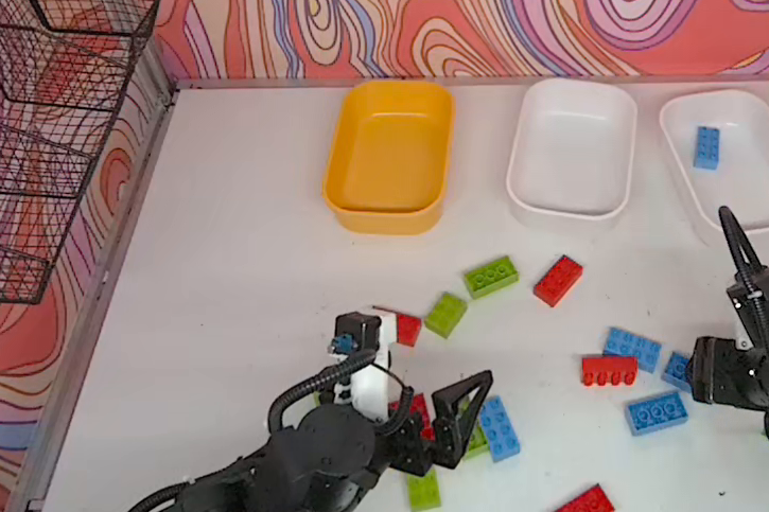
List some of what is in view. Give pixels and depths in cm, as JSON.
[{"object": "red lego brick", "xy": [553, 287], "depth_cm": 99.1}]
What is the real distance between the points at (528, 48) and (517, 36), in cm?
3.0
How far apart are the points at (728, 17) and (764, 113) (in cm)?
17.5
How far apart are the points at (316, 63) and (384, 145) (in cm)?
21.4
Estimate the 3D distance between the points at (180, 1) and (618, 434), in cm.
87.2
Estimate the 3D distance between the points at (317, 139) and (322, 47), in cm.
20.9
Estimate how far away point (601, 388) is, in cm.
91.6
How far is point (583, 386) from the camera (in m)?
0.913
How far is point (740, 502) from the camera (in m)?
0.834
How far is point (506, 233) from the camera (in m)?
1.065
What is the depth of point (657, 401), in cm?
90.0
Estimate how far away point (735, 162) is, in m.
1.131
